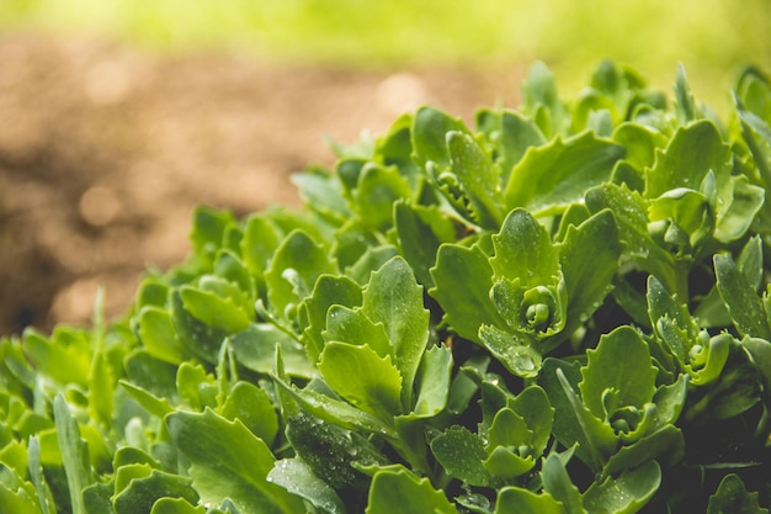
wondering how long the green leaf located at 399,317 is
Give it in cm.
~4.7 centimeters

